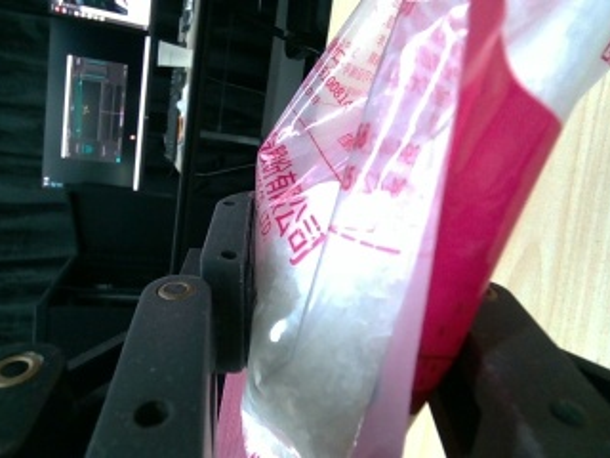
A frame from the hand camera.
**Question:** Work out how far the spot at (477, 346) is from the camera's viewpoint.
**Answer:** 6.4 centimetres

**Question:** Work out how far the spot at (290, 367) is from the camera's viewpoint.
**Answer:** 7.0 centimetres

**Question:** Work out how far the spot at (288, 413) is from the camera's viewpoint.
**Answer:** 7.1 centimetres

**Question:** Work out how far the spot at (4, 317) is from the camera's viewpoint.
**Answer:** 175.1 centimetres

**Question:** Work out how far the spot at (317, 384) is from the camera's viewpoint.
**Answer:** 6.7 centimetres

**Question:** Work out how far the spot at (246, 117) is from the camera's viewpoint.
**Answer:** 180.0 centimetres

